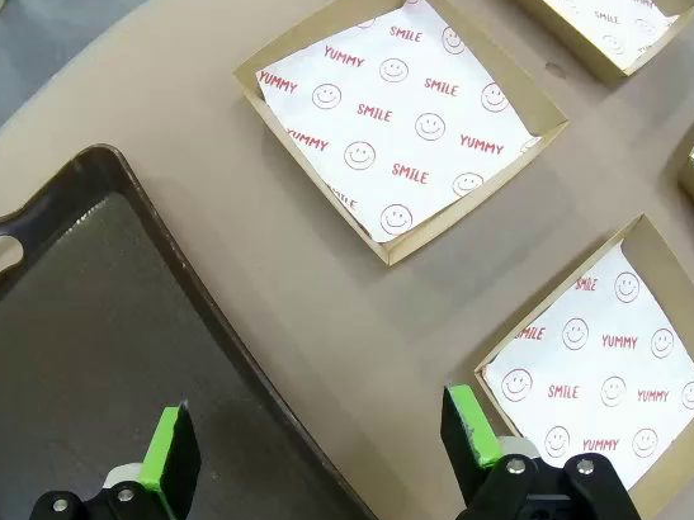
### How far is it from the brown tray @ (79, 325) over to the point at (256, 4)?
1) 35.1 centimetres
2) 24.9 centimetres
2) 24.9 centimetres

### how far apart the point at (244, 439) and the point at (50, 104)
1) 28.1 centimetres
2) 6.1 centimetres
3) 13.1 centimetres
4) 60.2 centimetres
1) 28.1 centimetres

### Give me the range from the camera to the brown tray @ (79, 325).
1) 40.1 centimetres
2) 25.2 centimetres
2) 25.2 centimetres

